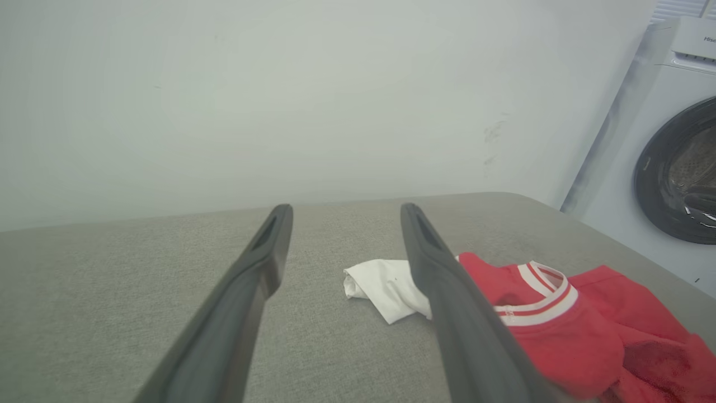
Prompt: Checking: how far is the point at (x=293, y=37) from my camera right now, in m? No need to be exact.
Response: 0.52

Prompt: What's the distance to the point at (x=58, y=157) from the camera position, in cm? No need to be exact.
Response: 46

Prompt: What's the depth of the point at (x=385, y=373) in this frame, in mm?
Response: 221

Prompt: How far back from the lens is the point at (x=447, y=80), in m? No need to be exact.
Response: 0.68

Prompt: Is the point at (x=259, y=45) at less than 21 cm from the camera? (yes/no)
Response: No.

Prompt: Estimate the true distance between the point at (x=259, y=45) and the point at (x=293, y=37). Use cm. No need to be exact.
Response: 7

